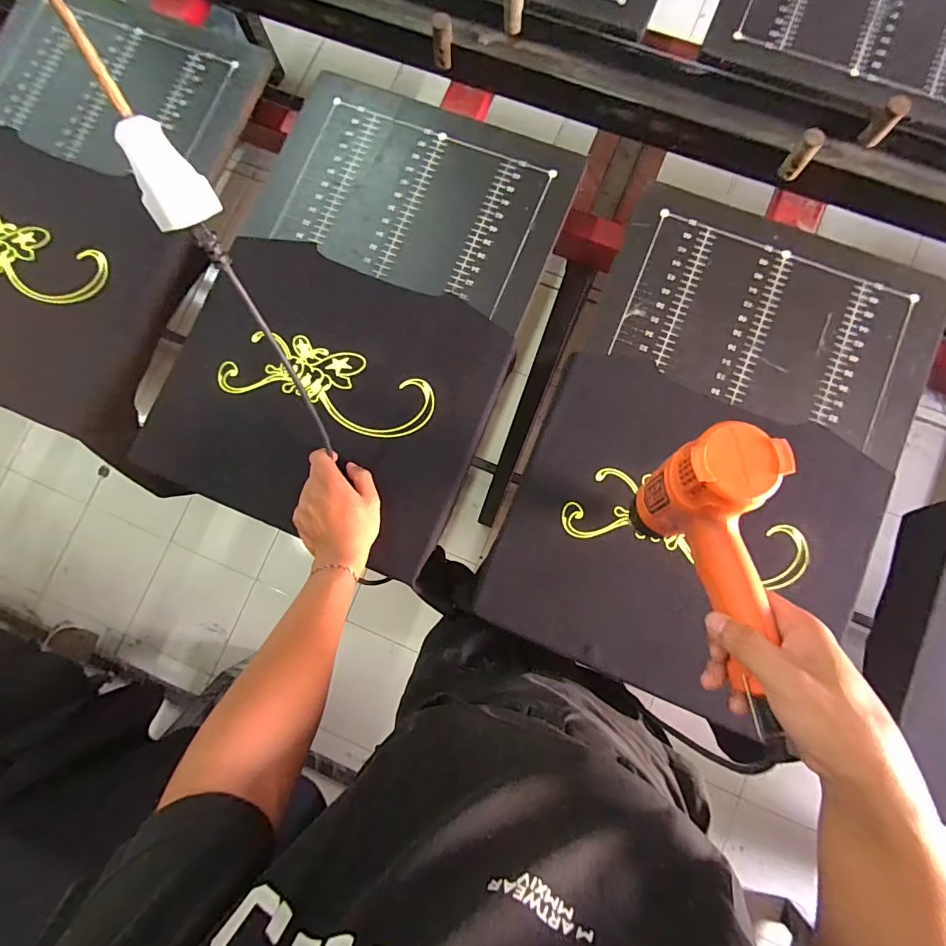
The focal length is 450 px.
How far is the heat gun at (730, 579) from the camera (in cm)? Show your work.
Opposite edges: (782, 437), (769, 747)
Physical size: about 24.9 cm
Size in the image = sqrt((782 - 769)^2 + (747 - 437)^2) = 310 px
Distance from the camera = focal length * physical size / size in the image = 450 * 24.9 / 310 = 36.1 cm
